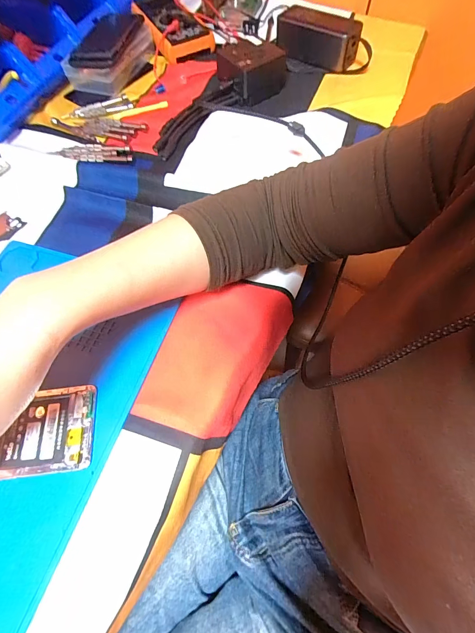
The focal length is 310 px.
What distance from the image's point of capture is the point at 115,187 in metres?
0.401

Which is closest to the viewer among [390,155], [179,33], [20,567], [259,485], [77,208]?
[390,155]

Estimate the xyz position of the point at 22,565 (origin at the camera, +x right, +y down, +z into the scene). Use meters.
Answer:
(-0.164, 0.190, 0.234)

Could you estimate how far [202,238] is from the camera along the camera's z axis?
252 millimetres

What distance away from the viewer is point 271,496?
0.321 metres

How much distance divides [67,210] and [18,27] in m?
0.349

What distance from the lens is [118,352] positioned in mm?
305

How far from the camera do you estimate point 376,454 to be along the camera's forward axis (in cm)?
18.8

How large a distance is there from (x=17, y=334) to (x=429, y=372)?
0.783 feet

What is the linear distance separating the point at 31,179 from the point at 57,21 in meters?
0.279

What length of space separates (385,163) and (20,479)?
14.72 inches

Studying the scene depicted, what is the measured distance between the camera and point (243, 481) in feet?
1.209

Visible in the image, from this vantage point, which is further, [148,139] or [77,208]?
[148,139]

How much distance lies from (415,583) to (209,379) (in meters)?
0.196

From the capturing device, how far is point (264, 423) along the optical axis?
0.375 m

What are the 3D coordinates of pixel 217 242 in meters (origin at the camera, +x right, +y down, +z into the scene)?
(-0.016, -0.061, 0.258)

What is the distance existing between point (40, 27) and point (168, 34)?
0.193 meters

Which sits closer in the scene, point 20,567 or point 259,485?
point 20,567

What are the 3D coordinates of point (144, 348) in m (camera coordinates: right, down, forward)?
(-0.091, 0.033, 0.306)

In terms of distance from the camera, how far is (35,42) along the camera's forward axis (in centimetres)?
51.4

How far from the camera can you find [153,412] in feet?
0.916

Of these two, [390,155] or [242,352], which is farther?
[242,352]

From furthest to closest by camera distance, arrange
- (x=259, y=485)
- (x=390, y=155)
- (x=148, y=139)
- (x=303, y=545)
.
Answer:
1. (x=148, y=139)
2. (x=259, y=485)
3. (x=303, y=545)
4. (x=390, y=155)
